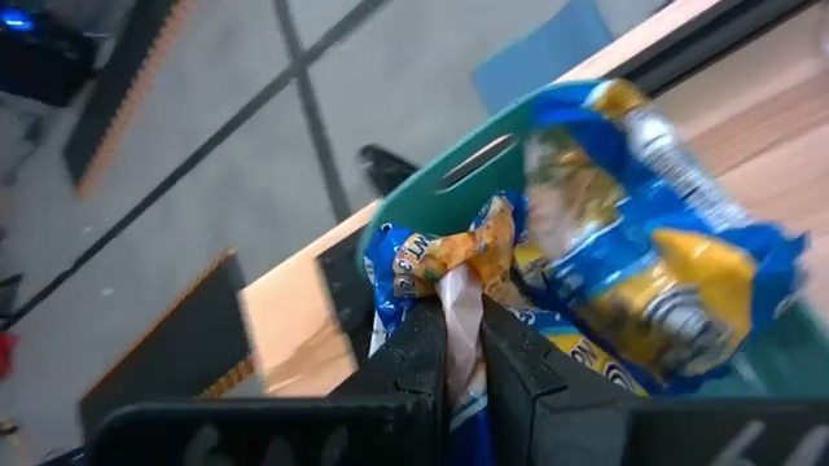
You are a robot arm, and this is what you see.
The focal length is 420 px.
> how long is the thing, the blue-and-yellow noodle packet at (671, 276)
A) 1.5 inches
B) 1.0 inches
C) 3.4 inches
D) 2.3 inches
C
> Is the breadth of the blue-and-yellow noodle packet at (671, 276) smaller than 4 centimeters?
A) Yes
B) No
B
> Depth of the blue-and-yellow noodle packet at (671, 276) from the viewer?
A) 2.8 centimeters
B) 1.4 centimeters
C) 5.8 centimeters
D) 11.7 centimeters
D
